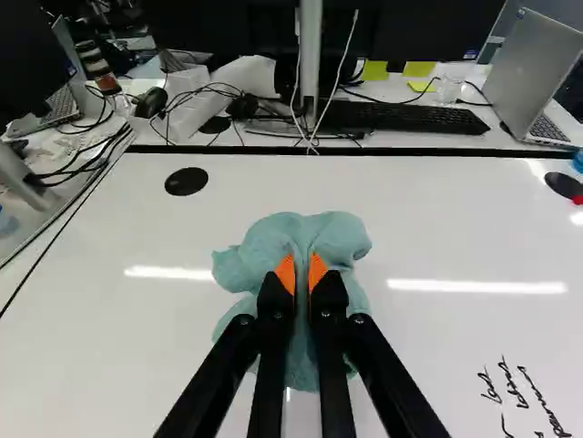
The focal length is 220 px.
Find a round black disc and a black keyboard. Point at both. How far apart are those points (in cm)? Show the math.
Round black disc: pixel (187, 182), depth ≈ 46.3 cm
Black keyboard: pixel (404, 117), depth ≈ 55.9 cm
Difference across the image ≈ 54.4 cm
Depth difference = 55.9 − 46.3 = 9.6 cm
Straight-line distance = √(difference across the image² + depth difference²) = √(54.4² + 9.6²) = 55.2 cm
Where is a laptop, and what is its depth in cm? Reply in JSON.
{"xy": [537, 73], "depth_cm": 48.0}
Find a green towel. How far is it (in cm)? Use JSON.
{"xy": [273, 239], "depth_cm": 20.5}
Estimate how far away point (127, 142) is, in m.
0.547
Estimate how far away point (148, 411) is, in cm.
23.8
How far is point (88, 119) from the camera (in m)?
0.718
